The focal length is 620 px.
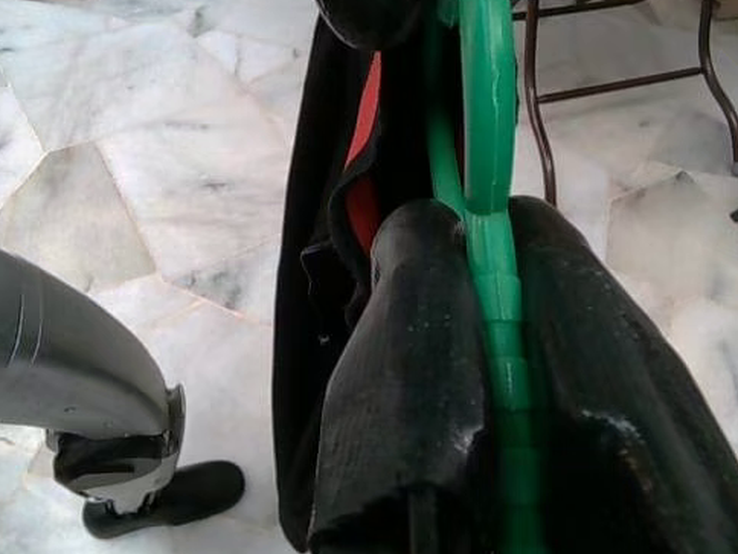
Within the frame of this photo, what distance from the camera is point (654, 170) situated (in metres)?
1.171

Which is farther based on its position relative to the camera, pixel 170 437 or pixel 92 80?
pixel 92 80

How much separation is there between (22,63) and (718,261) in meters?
1.364

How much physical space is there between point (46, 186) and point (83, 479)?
73.8 centimetres

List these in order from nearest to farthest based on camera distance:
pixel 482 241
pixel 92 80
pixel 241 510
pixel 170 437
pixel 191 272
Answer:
pixel 482 241
pixel 170 437
pixel 241 510
pixel 191 272
pixel 92 80

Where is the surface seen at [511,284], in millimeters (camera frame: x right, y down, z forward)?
(16, 1, 70)

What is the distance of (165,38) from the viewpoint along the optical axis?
129.4 cm

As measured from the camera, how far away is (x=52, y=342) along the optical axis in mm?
350

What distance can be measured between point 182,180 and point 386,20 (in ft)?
3.503

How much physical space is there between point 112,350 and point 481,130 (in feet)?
1.260

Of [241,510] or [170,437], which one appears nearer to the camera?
[170,437]

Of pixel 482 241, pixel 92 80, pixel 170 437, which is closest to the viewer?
pixel 482 241

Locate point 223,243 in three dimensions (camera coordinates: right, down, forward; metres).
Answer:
(-0.238, -0.055, 1.023)

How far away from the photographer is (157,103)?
1.190 m

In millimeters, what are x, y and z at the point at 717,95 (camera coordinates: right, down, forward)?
(682, -355, 1150)

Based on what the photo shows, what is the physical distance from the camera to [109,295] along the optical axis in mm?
958

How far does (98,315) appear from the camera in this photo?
1.322 feet

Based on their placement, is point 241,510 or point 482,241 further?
point 241,510

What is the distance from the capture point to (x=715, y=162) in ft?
3.915

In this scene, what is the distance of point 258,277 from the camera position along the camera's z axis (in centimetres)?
99.3

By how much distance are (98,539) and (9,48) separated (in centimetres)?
98.4

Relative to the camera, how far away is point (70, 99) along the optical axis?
1.178 m
